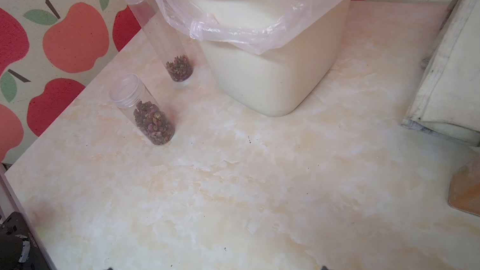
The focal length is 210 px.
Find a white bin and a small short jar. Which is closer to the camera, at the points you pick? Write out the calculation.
White bin: at (269, 81), depth ~ 28.9 cm
Small short jar: at (131, 97), depth ~ 32.4 cm
Depths: 28.9 < 32.4
Closer to the camera: white bin
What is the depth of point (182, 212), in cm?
33.9
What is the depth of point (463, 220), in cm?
23.0
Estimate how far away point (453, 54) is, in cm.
25.0
